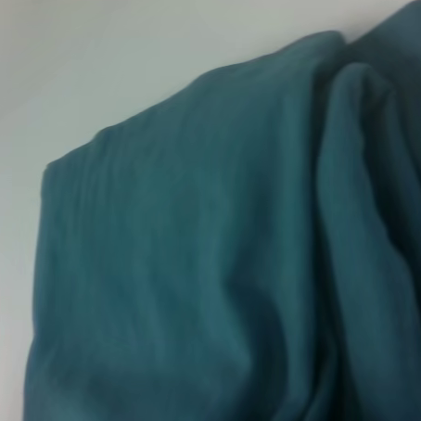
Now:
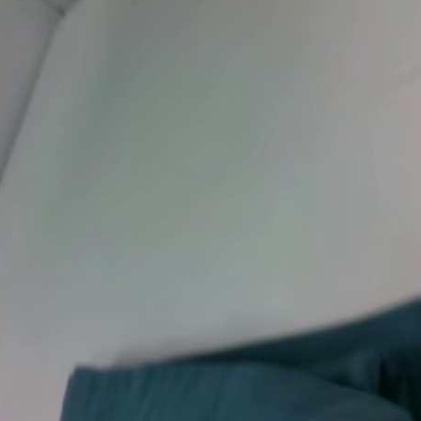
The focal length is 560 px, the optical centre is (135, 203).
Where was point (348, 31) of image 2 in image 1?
out of view
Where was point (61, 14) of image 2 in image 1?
out of view
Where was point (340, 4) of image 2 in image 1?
out of view
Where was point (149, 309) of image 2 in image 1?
[127, 108]
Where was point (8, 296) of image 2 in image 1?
out of view
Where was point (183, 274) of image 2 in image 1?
[156, 62]
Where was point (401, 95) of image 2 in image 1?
out of view
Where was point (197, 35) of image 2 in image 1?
out of view
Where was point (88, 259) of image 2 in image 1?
[61, 79]
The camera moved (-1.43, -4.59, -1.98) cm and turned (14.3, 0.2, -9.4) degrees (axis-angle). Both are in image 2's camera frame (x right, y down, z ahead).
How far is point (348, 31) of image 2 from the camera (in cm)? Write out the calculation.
Same point in image 1: out of view, so can't triangulate
Depth by eye ~ 38.1 cm
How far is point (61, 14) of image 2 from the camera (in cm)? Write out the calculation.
Same point in image 1: out of view, so can't triangulate
Depth by eye ~ 108.7 cm
